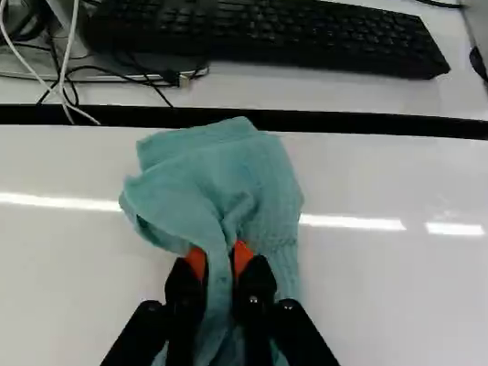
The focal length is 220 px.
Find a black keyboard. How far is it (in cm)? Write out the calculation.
Pixel: (265, 28)
Edges: (91, 15), (437, 45)
Size in pixels = sqrt((437 - 91)^2 + (45 - 15)^2) = 347 px
Physical size ≈ 43.5 cm
Depth = focal length * physical size / size in pixels = 220 * 43.5 / 347 = 27.6 cm
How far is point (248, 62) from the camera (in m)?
0.29
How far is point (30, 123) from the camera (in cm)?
27.2
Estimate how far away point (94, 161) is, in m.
0.24
